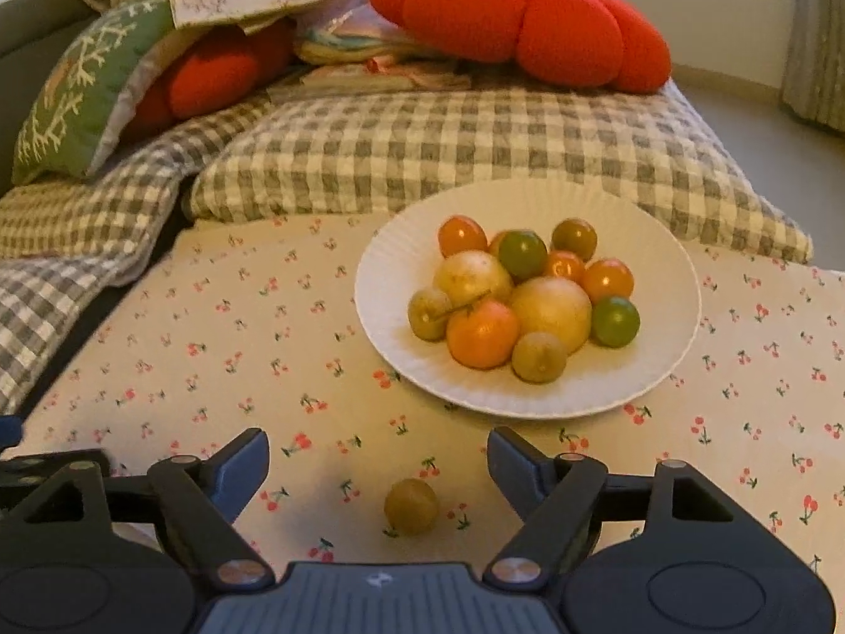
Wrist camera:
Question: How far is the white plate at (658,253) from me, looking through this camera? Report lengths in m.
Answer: 0.259

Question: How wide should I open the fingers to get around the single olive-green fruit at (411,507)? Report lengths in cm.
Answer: 2.6

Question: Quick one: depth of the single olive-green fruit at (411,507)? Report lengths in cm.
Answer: 20.2

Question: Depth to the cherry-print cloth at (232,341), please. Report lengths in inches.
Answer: 13.0

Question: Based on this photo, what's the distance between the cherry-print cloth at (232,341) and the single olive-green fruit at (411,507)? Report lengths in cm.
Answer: 19.1

